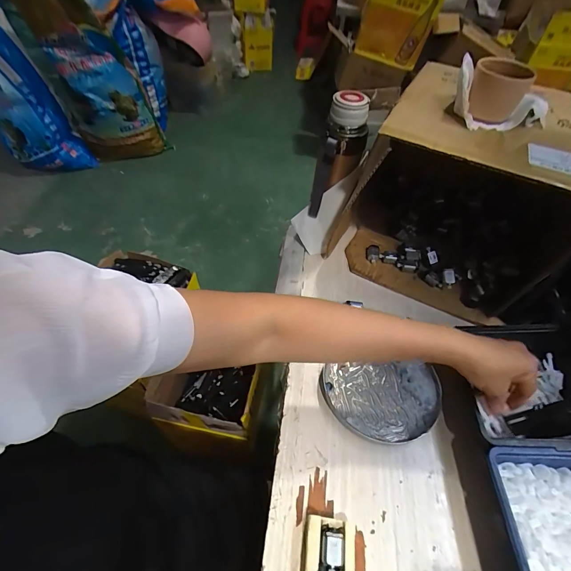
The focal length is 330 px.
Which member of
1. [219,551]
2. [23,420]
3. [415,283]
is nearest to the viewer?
[23,420]

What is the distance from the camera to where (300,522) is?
33.9 centimetres

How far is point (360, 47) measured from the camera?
4.925 ft

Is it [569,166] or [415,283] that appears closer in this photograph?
[569,166]

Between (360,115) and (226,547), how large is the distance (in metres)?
0.570

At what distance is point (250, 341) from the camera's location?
0.284 meters

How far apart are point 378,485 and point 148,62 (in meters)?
2.613

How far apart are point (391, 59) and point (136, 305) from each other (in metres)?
1.854

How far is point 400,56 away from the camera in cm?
156.1

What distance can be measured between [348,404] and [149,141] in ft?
6.605

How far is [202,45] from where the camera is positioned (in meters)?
2.293

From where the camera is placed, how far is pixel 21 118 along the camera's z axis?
180.2 cm

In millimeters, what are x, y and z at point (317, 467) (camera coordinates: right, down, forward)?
(36, 201, 370)

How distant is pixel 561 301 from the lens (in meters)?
0.447

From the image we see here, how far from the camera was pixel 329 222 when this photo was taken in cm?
55.2

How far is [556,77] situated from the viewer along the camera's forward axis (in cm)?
150.7

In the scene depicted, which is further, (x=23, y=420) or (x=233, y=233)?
(x=233, y=233)

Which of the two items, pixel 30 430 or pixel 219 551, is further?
pixel 219 551

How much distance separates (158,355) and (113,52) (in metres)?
2.316

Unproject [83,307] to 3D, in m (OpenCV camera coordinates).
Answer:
(-0.111, 0.012, 0.184)

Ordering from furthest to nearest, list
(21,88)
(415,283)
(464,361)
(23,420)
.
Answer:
(21,88) > (415,283) > (464,361) > (23,420)

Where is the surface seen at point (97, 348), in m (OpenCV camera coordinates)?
(-0.106, 0.036, 0.189)

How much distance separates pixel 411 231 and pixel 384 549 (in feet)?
1.502
